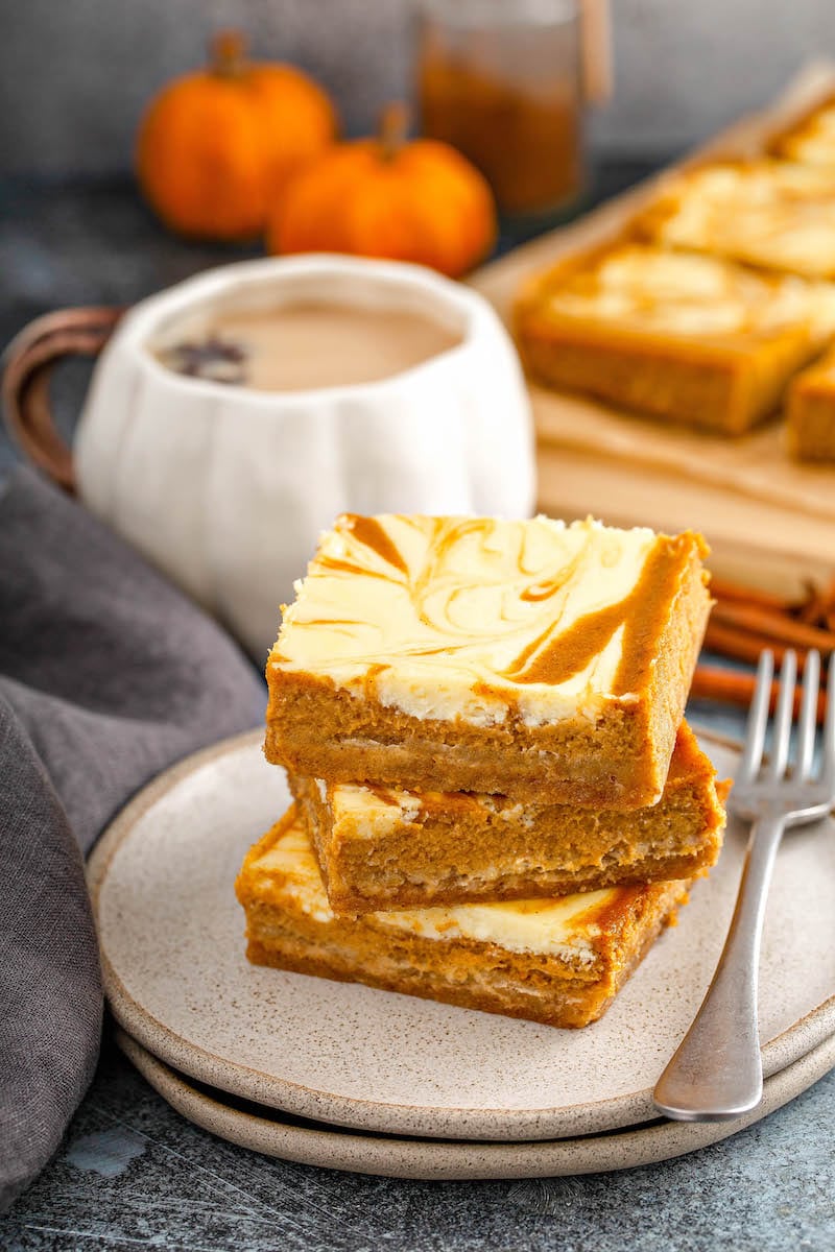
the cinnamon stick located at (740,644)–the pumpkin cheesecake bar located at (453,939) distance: 130 mm
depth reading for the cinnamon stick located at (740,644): 485 mm
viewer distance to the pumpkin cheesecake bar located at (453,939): 379 mm
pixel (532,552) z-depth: 399 mm
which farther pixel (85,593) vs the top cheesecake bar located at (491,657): pixel (85,593)
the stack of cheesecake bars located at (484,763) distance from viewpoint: 371 mm
